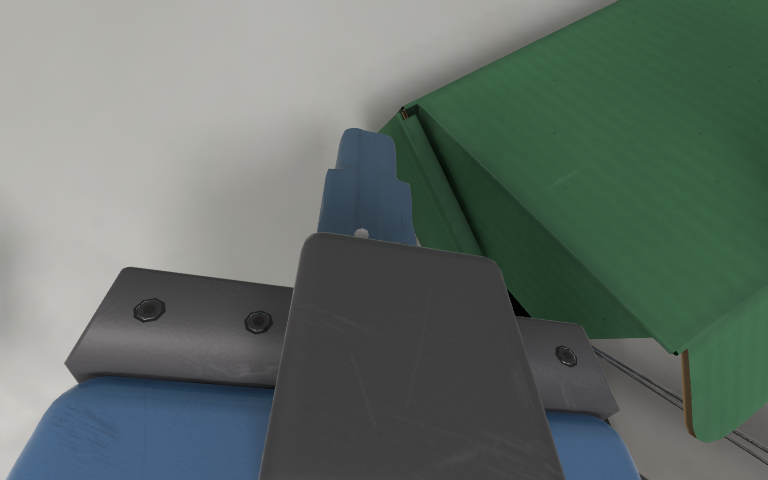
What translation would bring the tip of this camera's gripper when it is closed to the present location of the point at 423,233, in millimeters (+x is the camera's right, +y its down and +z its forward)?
(34, 28, 89)

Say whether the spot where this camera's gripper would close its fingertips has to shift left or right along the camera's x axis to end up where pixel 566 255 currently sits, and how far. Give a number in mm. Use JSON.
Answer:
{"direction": "right", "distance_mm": 75}

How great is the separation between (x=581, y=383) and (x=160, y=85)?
0.834 ft

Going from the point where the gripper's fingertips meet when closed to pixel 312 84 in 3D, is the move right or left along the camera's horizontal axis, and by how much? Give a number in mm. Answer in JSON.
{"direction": "left", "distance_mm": 37}

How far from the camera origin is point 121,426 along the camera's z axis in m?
0.051

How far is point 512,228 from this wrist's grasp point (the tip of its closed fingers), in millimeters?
70

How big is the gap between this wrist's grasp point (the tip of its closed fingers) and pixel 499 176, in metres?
0.057

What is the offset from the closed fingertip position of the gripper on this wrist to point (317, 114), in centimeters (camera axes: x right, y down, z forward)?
(-3.4, -4.9, 9.0)

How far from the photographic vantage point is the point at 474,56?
26.9 cm

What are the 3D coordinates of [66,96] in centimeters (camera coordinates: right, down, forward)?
(-17.6, -8.0, 21.2)

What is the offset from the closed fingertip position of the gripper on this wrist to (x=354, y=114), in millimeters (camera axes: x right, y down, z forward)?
(-11, -50, 96)

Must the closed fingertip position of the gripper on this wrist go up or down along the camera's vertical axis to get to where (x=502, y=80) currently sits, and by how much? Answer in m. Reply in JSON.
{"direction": "up", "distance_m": 0.047}

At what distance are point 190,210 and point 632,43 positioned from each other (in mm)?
258

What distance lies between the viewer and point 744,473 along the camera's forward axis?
36.53 inches

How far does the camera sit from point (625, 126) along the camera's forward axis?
0.165 metres

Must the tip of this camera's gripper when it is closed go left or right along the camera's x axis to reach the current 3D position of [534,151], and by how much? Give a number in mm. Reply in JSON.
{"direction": "right", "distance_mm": 73}

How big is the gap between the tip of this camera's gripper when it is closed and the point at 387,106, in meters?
0.117

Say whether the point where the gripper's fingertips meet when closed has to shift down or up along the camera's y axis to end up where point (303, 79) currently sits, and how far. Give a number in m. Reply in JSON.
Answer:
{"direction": "up", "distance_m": 0.070}

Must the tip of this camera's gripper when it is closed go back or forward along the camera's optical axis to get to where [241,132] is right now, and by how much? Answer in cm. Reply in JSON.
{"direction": "forward", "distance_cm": 8.0}

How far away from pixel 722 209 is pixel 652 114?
52 mm
